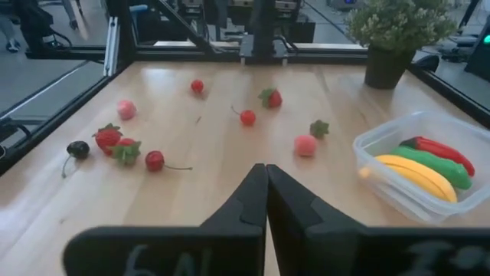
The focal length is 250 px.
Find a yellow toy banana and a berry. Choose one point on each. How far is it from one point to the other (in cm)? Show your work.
Yellow toy banana: at (419, 173), depth ≈ 27.4 cm
Berry: at (108, 135), depth ≈ 34.6 cm
Difference in the image plane ≈ 39.0 cm
Depth difference = 34.6 − 27.4 = 7.2 cm
Total distance = √(difference in the image plane² + depth difference²) = √(39.0² + 7.2²) = 39.7 cm
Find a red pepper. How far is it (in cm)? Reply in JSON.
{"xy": [419, 142], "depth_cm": 32.6}
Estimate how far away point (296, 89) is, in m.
0.531
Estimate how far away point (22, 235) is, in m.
0.248
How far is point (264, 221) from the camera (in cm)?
6.0
